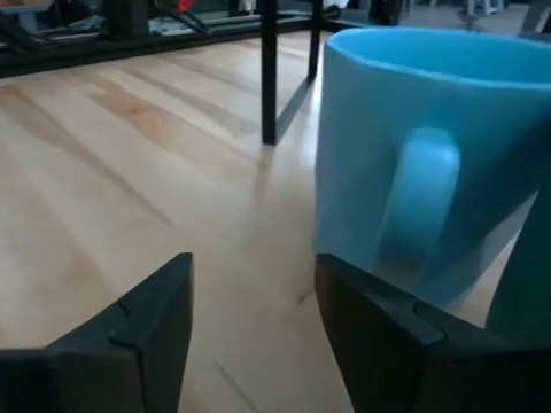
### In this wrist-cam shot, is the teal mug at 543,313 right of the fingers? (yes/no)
Yes.

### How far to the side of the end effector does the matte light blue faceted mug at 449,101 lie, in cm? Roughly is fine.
5 centimetres right.

